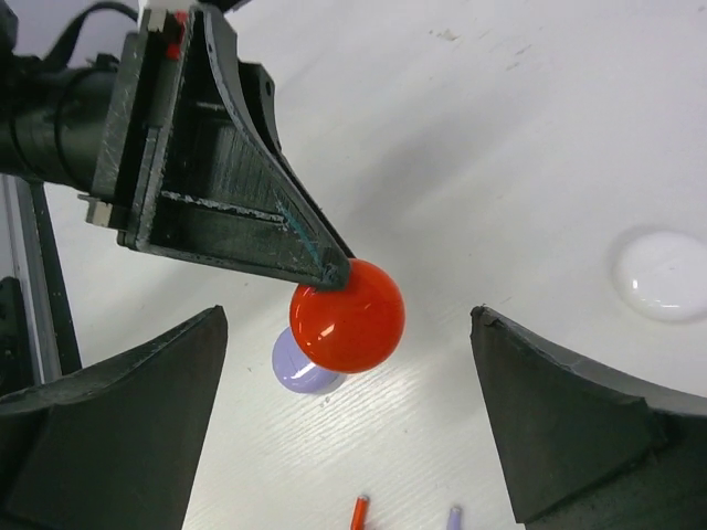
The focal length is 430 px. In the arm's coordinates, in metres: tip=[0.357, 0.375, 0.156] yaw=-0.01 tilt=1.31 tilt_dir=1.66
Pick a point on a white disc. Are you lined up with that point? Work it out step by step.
White disc: pixel (667, 275)
Going straight down, the gripper lands at: (373, 334)
Offset right in the picture ≈ 0.136 m
Offset up in the picture ≈ 0.039 m
Picture right, in the arm's axes = (cos(yaw), sin(yaw)) = (cos(-0.01), sin(-0.01)) = (1.000, -0.010)
Picture up, in the arm's axes = (-sin(yaw), cos(yaw)) = (0.010, 1.000)
Move = offset right · picture right + offset up · picture up = 0.136 · (1.000, -0.010) + 0.039 · (0.010, 1.000) = (0.136, 0.038) m
Target = tip + move = (0.357, 0.375) + (0.136, 0.038) = (0.493, 0.413) m
Distance to move = √(0.136² + 0.038²) = 0.141 m
Lined up (within 0.02 m)? 0.141 ≥ 0.02, so no
